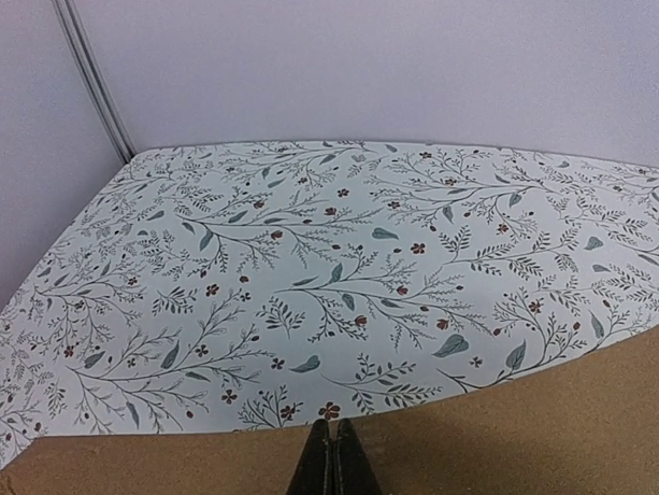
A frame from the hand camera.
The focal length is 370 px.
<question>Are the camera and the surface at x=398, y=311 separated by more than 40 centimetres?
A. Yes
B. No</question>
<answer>B</answer>
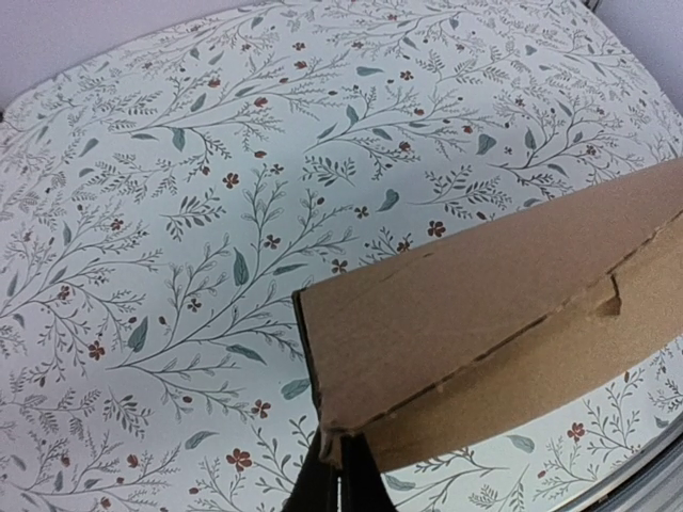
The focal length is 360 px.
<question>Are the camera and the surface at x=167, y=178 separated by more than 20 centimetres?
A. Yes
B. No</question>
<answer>A</answer>
